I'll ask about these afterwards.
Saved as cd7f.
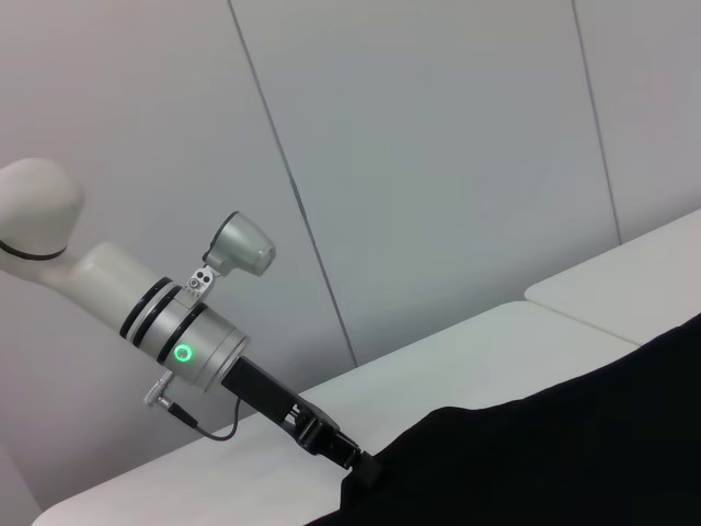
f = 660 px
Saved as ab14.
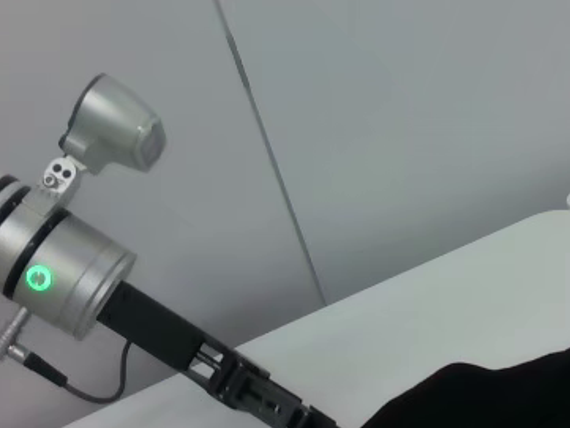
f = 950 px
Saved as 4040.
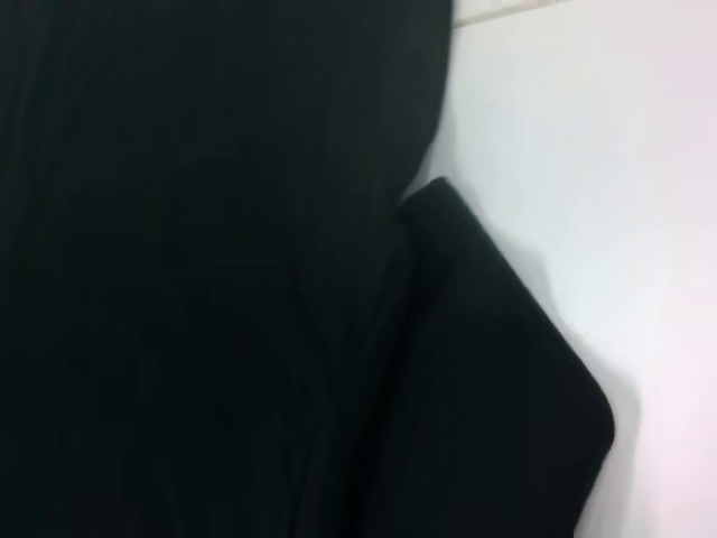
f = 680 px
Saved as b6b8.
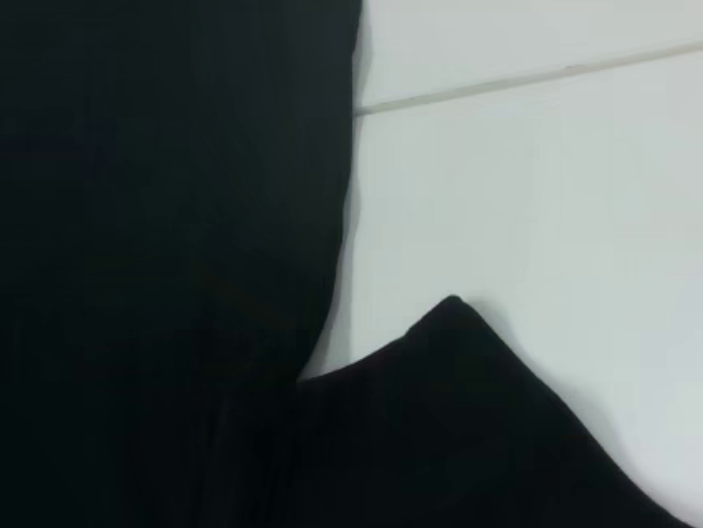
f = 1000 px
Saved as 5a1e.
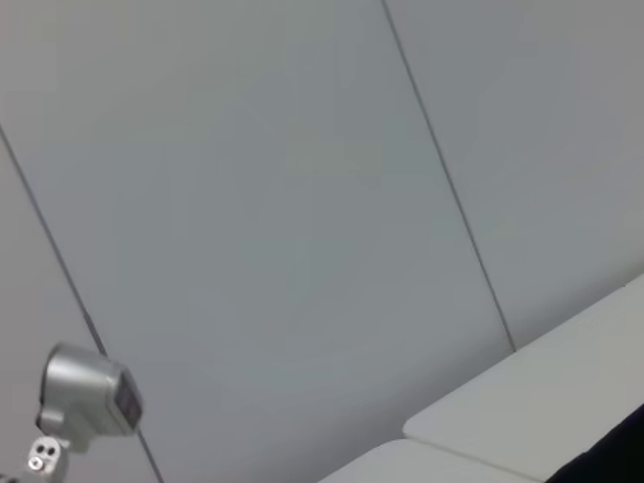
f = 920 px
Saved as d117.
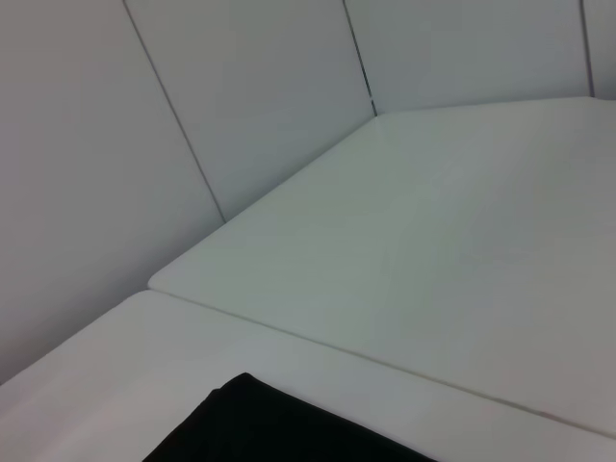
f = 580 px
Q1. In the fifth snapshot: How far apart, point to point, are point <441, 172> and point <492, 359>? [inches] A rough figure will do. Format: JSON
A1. {"estimate_in": 8}

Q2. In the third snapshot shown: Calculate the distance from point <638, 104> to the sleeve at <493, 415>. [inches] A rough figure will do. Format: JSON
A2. {"estimate_in": 5}

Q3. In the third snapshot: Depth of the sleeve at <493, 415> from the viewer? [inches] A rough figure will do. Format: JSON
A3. {"estimate_in": 9}

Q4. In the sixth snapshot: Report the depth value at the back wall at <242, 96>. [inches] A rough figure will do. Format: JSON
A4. {"estimate_in": 36}

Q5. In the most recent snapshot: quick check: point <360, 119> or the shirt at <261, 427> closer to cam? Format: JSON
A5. {"estimate": "shirt at <261, 427>"}

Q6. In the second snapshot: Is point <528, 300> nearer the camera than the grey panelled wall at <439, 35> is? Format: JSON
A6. {"estimate": true}

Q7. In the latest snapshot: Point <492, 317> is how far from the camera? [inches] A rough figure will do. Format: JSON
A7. {"estimate_in": 20}

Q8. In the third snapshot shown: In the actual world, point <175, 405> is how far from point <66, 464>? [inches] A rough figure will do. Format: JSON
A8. {"estimate_in": 2}

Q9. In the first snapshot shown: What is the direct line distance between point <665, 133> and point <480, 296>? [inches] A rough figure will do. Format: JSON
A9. {"estimate_in": 12}

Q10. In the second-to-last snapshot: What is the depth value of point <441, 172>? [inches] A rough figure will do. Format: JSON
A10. {"estimate_in": 37}

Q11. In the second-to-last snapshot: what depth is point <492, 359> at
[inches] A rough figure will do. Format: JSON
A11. {"estimate_in": 38}

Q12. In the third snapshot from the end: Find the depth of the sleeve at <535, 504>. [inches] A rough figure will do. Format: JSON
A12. {"estimate_in": 10}

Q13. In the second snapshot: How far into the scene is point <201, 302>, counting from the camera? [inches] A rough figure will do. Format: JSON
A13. {"estimate_in": 32}

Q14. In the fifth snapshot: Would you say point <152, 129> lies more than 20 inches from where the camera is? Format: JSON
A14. {"estimate": true}

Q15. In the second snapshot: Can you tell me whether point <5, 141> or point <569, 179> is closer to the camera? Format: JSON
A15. {"estimate": "point <5, 141>"}

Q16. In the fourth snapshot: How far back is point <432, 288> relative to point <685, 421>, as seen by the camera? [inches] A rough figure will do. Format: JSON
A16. {"estimate_in": 2}

